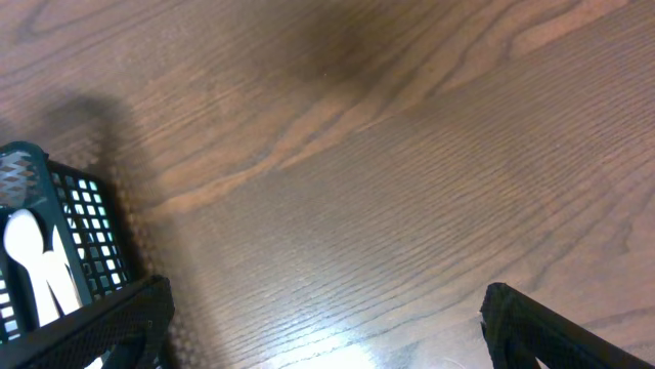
which closer to fingertip, the white utensil located at (24, 239) or the dark basket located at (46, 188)
Answer: The nearer one: the dark basket.
